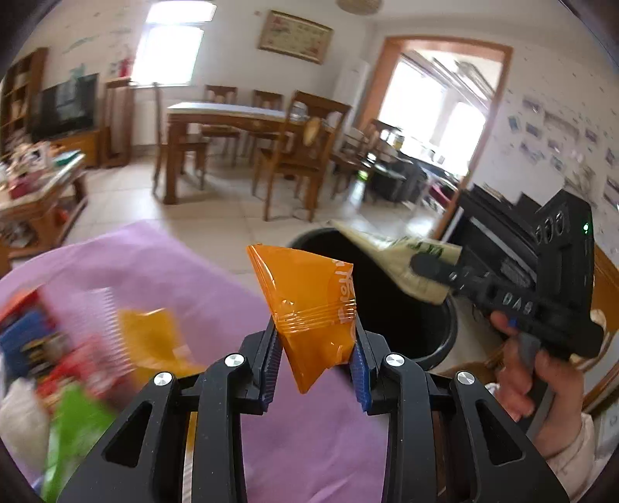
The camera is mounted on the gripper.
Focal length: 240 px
Prompt: Where along the depth axis is the purple tablecloth at column 163, row 263, counting from the camera in centimeters? Tell me briefly.
Response: Estimated at 24.5 cm.

Prompt: Need depth of the orange plastic wrapper at column 310, row 302 from the camera. Give it in centimeters. Tell me briefly.
Response: Maybe 10.0 cm.

Prompt: How much deeper does the spot at pixel column 466, row 108 sit in the image than the spot at pixel column 330, row 460 in centimeters? Answer in a sentence.
Response: The gap is 315.1 cm.

